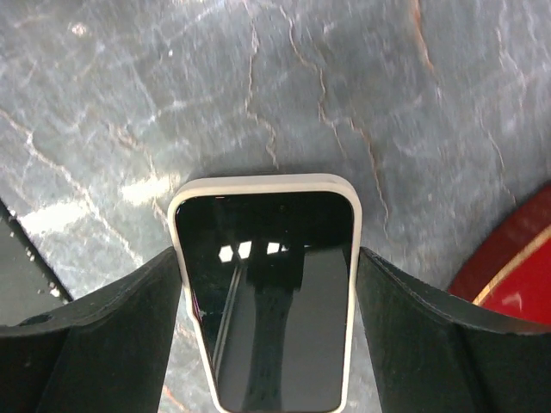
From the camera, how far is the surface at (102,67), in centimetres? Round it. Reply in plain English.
The distance from the camera to the surface at (102,67) is 12 centimetres.
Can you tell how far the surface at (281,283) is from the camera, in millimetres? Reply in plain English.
Along the camera's viewing axis, the surface at (281,283) is 149 millimetres out.
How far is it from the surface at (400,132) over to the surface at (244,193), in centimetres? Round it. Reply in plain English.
The direct distance between the surface at (400,132) and the surface at (244,193) works out to 7 centimetres.
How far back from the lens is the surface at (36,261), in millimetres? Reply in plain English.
The surface at (36,261) sits 159 millimetres from the camera.
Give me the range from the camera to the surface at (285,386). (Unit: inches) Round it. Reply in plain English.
Seen from the camera, the surface at (285,386) lies at a depth of 7 inches.
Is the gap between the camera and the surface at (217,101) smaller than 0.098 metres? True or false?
false
